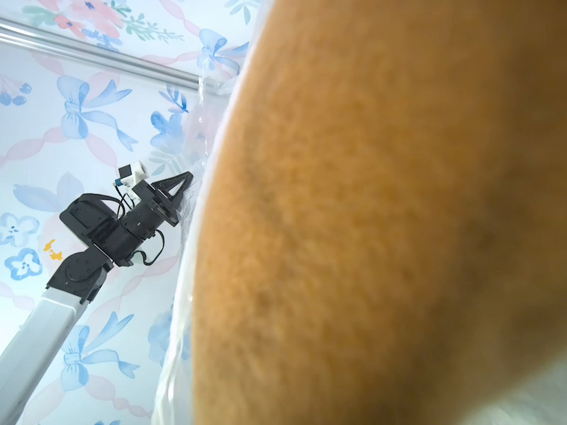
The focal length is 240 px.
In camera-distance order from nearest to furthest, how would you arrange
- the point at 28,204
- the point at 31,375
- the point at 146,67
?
1. the point at 31,375
2. the point at 28,204
3. the point at 146,67

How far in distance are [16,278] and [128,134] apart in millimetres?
383

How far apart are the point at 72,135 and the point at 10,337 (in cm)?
43.1

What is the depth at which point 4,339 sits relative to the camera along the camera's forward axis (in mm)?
488

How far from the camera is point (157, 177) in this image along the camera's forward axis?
65.6 centimetres

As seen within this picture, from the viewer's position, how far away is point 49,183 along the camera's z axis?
54.1 centimetres

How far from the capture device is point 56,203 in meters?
0.54

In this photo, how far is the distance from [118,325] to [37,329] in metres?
0.28

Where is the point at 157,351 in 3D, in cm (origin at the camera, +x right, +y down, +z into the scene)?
(-33.9, 34.9, 63.8)

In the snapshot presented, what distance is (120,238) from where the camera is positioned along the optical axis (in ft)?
1.42

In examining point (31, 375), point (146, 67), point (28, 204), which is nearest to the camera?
point (31, 375)

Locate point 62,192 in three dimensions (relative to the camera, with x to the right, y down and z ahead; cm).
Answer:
(-51.6, -4.4, 55.1)

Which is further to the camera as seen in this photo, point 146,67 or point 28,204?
point 146,67

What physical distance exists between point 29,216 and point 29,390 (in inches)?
14.21

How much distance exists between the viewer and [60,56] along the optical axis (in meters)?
0.56

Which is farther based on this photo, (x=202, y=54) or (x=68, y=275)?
(x=202, y=54)

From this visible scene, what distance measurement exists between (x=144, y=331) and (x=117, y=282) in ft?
0.46

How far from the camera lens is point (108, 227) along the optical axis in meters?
0.43

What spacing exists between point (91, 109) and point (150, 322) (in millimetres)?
529

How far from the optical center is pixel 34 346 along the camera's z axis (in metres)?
0.34

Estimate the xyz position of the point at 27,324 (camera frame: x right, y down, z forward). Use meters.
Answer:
(-0.368, 0.151, 0.337)

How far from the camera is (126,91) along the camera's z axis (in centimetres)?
62.9

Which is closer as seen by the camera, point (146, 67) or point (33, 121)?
point (33, 121)
